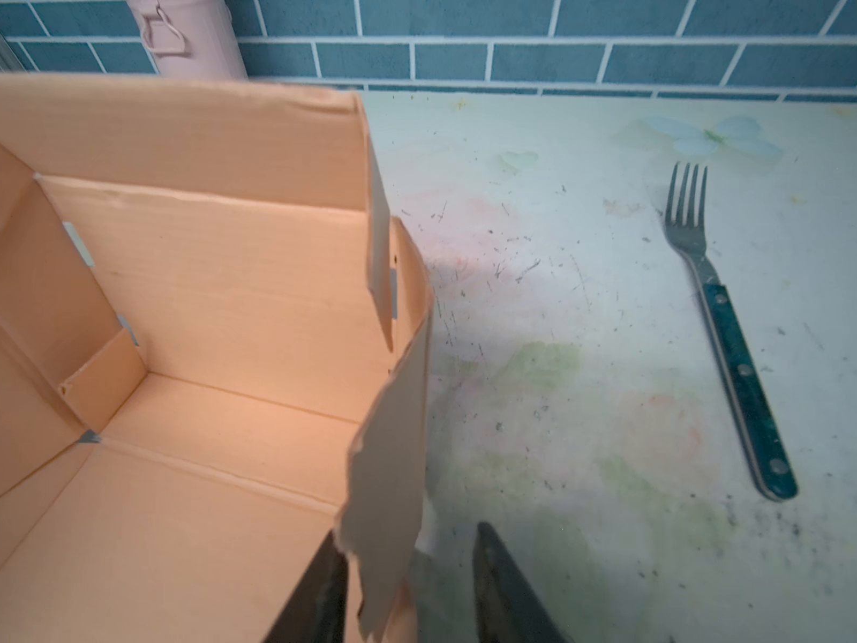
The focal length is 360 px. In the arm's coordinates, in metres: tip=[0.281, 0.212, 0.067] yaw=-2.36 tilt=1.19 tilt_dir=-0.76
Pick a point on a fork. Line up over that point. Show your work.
Fork: at (728, 334)
Going straight down, the gripper lands at: (412, 587)
Gap right in the picture: about 0.174 m
Gap up in the picture: about 0.105 m
Picture right, in the arm's axes = (cos(yaw), sin(yaw)) = (cos(-2.36), sin(-2.36)) = (-0.710, -0.704)
Picture up, in the arm's axes = (-sin(yaw), cos(yaw)) = (0.704, -0.710)
Move = gap right * picture right + gap up * picture up = 0.174 * (-0.710, -0.704) + 0.105 * (0.704, -0.710) = (-0.050, -0.197) m
Target = tip + move = (0.281, 0.212) + (-0.050, -0.197) = (0.231, 0.015) m
Length of the move = sqrt((-0.050)^2 + (-0.197)^2) = 0.203 m
Lined up before the move (within 0.02 m)? 0.203 >= 0.02, so no
